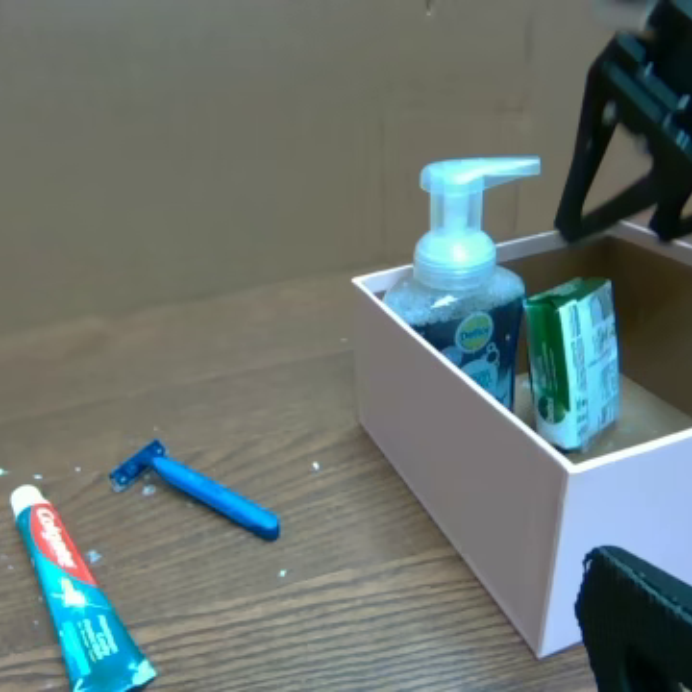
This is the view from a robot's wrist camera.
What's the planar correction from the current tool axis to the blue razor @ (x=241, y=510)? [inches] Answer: 0.8 inches to the left; 6.1 inches down
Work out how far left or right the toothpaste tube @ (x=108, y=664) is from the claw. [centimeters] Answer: 7.3 centimeters to the left
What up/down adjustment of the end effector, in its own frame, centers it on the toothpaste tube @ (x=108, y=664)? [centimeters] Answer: 16.6 centimeters down
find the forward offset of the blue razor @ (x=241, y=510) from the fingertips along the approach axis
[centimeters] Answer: Approximately 19.4 centimeters
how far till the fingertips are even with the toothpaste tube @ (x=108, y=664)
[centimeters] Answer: Approximately 10.8 centimeters
